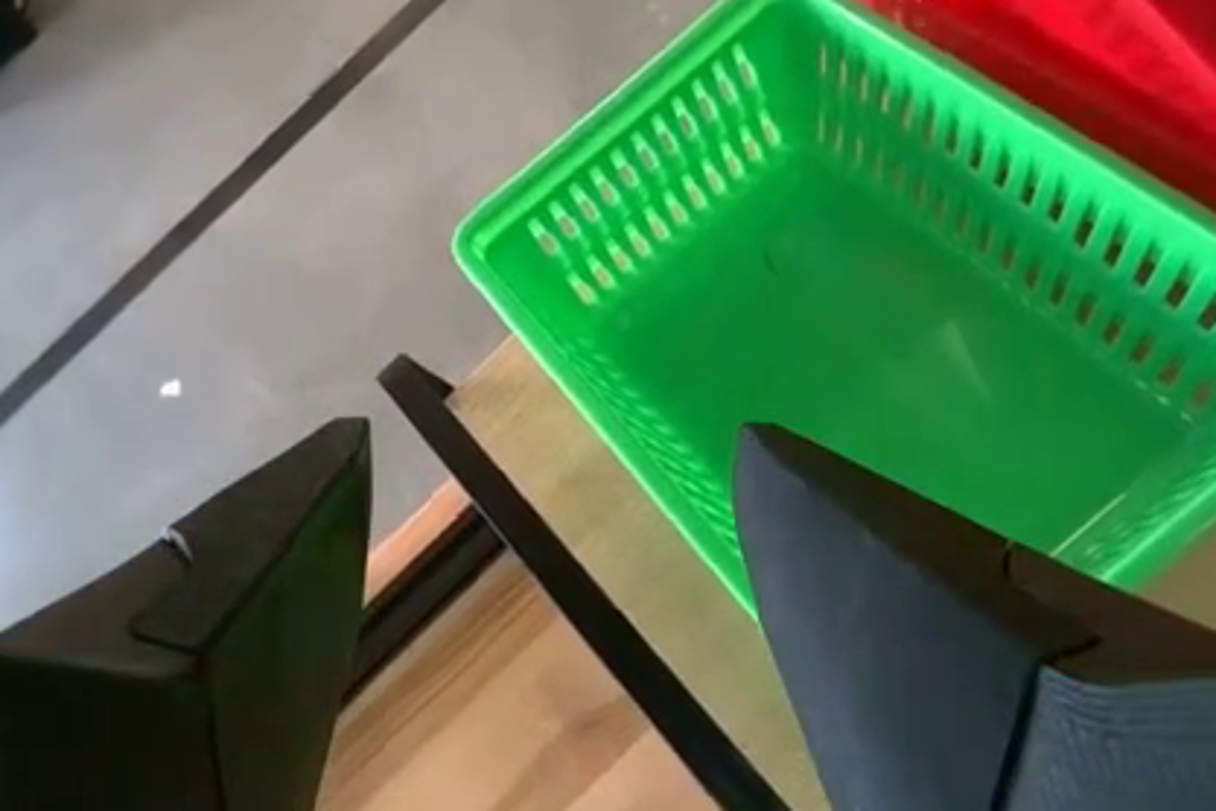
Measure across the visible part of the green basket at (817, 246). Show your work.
Physical span ≈ 15.5 cm
Edges: (694, 27), (1155, 569)
Span in pixels = sqrt((1155 - 694)^2 + (569 - 27)^2) = 712 px
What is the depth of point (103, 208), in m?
2.115
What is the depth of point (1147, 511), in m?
0.181
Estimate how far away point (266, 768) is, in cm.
6.8
